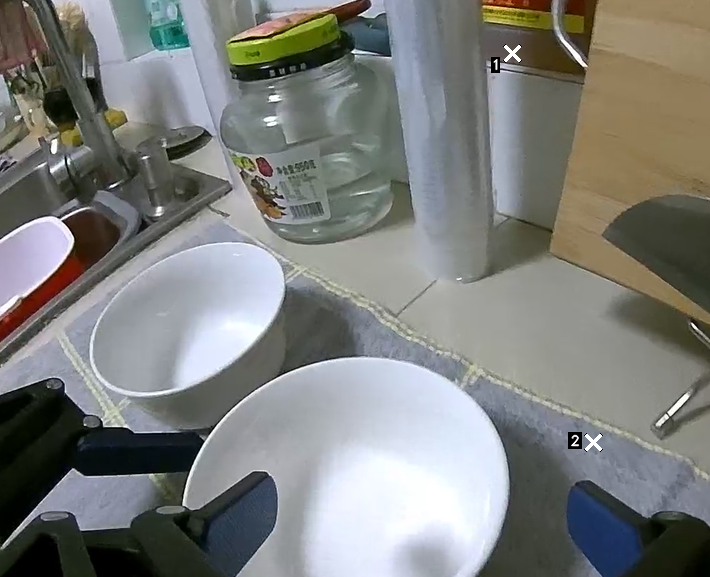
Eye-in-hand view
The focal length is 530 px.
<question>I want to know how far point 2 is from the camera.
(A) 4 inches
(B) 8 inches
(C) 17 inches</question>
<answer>(B) 8 inches</answer>
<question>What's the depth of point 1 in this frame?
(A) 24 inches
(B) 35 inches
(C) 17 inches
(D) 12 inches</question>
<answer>(D) 12 inches</answer>
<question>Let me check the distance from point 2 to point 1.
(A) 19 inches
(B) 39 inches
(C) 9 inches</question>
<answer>(C) 9 inches</answer>
